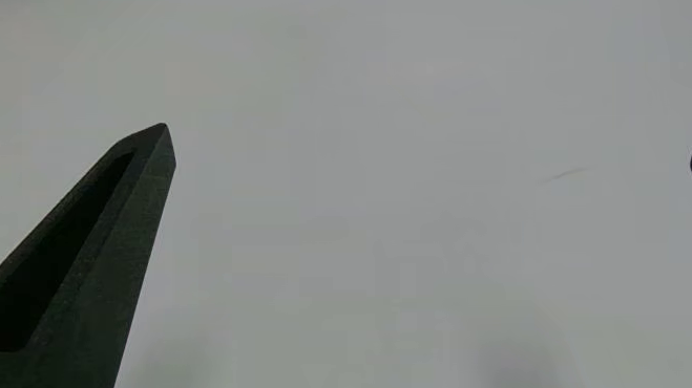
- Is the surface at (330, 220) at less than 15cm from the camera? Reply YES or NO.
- NO
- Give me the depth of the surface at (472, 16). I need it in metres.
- 0.352m
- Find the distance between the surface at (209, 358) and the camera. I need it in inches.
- 8.5in
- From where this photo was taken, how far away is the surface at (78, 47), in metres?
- 0.341m
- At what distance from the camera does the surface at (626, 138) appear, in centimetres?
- 28.1cm
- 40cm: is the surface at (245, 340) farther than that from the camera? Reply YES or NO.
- NO
